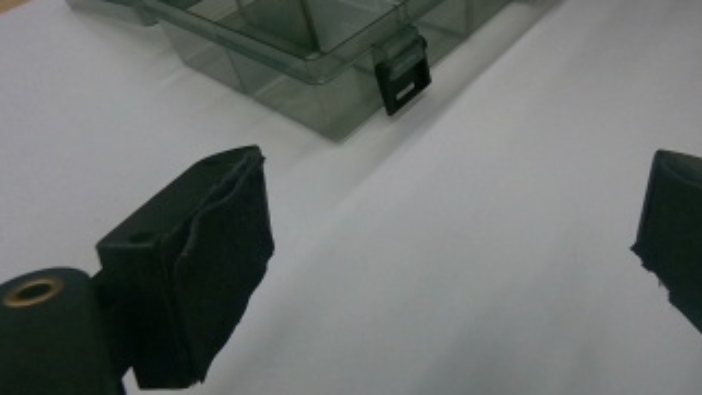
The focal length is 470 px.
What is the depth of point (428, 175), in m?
0.186
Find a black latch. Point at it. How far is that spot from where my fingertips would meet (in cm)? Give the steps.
Where the fingertips would meet: pixel (465, 221), depth ≈ 11.2 cm
Black latch: pixel (402, 64), depth ≈ 19.3 cm
Ahead = object depth - fingertip depth = 19.3 - 11.2 = 8.1 cm
Right of the fingertips ≈ -1.8 cm
Down from the fingertips ≈ -5.9 cm
Total distance = sqrt(ahead^2 + right^2 + down^2) = sqrt(8.1^2 + (-1.8)^2 + (-5.9)^2) = 10.2 cm
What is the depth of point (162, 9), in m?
0.221
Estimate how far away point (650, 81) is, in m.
0.211
